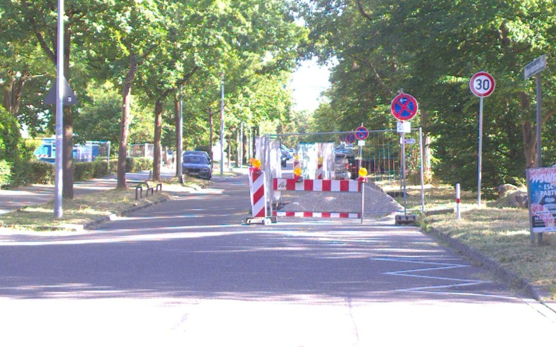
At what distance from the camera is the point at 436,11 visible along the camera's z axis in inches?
1750

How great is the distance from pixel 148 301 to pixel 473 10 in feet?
90.0

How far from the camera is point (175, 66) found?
63.6 meters

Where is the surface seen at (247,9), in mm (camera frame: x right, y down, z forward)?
(-1117, -5900, 59427)

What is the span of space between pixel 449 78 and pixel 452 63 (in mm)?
4677

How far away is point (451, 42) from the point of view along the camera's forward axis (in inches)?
1747

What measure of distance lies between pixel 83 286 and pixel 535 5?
25864 millimetres

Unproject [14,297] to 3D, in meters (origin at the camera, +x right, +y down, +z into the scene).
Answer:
(-2.83, 1.33, 17.75)

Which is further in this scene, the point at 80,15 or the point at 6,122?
the point at 6,122

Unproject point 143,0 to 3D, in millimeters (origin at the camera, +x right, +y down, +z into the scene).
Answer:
(-3613, -4637, 44546)

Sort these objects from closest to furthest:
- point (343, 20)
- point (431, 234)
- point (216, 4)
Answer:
point (431, 234) → point (216, 4) → point (343, 20)

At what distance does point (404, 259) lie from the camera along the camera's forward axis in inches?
923

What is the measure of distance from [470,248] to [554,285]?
8.42 meters

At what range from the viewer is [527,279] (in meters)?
18.8

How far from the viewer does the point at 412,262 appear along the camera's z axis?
22.8m

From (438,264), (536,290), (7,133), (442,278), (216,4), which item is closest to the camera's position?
(536,290)

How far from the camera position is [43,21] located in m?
45.9

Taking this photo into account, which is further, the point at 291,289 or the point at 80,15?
the point at 80,15

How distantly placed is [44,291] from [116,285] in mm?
866

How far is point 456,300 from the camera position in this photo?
669 inches

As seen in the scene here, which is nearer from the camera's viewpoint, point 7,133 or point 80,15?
point 80,15

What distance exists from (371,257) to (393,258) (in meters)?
0.34

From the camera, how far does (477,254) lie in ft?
81.0
